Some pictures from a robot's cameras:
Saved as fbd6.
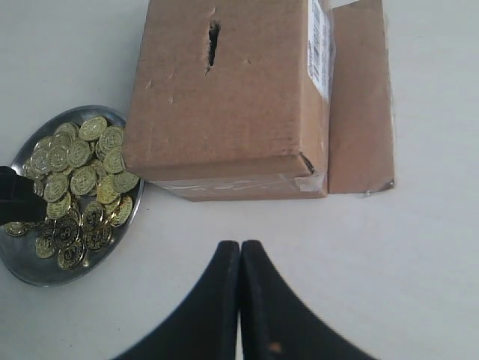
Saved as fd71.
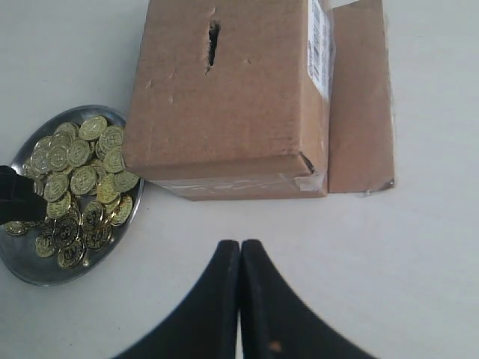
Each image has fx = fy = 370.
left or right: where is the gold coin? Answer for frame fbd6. Left.
